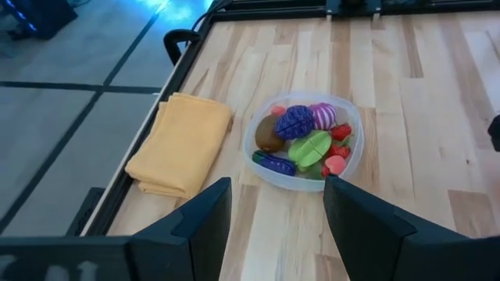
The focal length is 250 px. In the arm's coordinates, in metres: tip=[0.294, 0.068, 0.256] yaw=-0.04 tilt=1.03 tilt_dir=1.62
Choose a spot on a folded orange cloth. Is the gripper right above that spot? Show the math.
Folded orange cloth: at (181, 144)
Spot straight below the gripper: below the picture
Offset right in the picture ~ -0.170 m
Offset up in the picture ~ 0.217 m
Picture right, in the arm's axes = (cos(yaw), sin(yaw)) = (cos(-0.04), sin(-0.04)) = (0.999, -0.040)
Picture up, in the arm's axes = (-sin(yaw), cos(yaw)) = (0.040, 0.999)
Move = offset right * picture right + offset up * picture up = -0.170 * (0.999, -0.040) + 0.217 * (0.040, 0.999) = (-0.161, 0.224) m
New position = tip + move = (0.294, 0.068) + (-0.161, 0.224) = (0.133, 0.292) m
Length of the move = sqrt((-0.161)**2 + 0.224**2) = 0.276 m
Lined up (within 0.02 m)? 0.276 >= 0.02, so no
